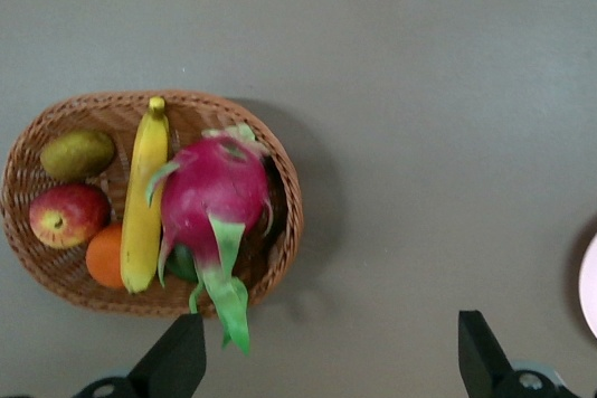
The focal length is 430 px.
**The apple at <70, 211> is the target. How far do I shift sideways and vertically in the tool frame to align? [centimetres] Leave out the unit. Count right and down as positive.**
-30.1, 2.9

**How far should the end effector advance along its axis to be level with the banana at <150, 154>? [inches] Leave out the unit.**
11.7

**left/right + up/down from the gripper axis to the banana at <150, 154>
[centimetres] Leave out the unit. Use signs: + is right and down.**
-20.7, -3.4

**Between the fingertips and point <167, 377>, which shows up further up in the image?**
the fingertips

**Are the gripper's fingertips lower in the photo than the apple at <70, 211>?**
yes

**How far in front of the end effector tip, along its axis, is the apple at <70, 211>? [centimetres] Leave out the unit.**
30.4

